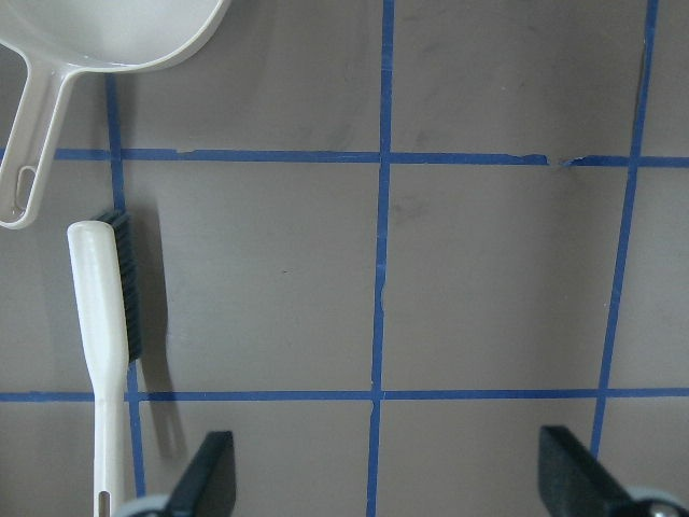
Prompt: Which way and how far, horizontally and vertically, to line the fingers up with the brush? [cm] Leave out the unit. Use signs: + is right and down.
Response: -21.6, -2.8

Prompt: how far is the brush in front of gripper along the direction its pointing
[cm] Leave out the unit.
Response: 26.0

